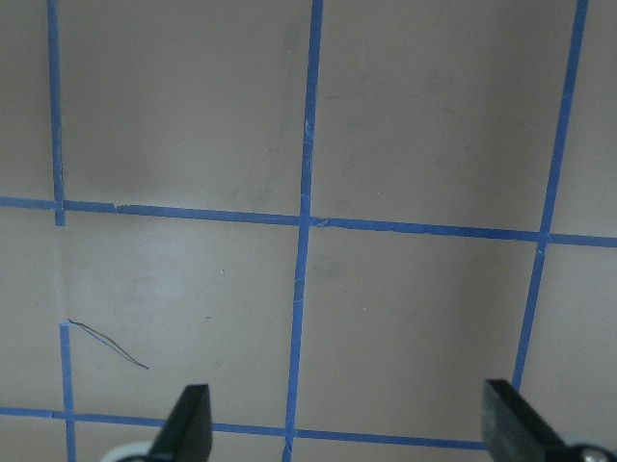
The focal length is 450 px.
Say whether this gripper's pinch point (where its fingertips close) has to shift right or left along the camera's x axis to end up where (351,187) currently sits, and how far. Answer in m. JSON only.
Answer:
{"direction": "right", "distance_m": 0.028}

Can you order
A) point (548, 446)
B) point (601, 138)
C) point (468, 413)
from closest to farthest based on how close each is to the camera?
point (548, 446) < point (601, 138) < point (468, 413)

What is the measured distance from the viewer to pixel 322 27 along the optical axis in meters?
0.408

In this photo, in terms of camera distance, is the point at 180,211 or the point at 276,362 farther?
the point at 276,362

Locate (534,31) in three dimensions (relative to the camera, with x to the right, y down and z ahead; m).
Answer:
(0.203, -0.182, 0.405)

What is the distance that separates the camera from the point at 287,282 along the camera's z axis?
0.461 meters

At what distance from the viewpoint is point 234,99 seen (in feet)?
1.388

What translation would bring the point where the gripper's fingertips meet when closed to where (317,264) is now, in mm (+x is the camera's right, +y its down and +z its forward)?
(-4, -24, 296)

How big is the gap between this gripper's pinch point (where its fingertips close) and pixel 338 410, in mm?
360

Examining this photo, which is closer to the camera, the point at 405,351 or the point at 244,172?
the point at 244,172

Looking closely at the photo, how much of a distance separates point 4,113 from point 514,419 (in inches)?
19.49

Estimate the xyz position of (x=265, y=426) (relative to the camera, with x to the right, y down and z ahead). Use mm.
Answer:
(-50, 218, 498)

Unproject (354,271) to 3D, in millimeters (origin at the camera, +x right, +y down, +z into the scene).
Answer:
(45, 42, 457)

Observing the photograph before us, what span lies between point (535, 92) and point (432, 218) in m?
0.149

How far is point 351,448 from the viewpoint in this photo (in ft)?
1.646

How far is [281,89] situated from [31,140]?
0.814 feet

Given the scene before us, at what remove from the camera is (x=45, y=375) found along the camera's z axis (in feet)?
1.606

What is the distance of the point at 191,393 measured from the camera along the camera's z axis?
13.9 centimetres

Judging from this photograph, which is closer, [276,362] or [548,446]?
[548,446]

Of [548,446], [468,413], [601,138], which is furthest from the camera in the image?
[468,413]

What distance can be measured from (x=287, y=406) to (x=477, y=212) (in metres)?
0.289

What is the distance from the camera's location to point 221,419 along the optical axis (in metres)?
0.497

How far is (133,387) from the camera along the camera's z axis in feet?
1.609

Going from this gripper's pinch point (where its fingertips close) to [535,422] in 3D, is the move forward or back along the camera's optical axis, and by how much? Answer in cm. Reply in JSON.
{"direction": "back", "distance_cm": 4.4}

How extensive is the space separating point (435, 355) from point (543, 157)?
0.746 feet

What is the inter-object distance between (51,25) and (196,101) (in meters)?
0.148

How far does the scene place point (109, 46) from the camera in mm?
415
